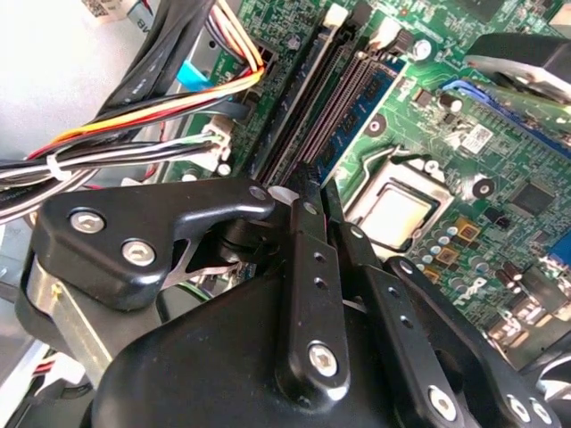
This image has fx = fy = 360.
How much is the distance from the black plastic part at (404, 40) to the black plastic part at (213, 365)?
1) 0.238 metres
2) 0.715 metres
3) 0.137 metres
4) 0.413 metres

3

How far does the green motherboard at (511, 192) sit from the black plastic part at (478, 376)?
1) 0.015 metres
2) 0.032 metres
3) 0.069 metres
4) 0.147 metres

4

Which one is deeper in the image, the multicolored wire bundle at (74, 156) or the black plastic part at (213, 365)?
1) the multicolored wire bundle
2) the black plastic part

1

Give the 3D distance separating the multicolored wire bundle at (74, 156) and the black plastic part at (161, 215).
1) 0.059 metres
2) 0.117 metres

1

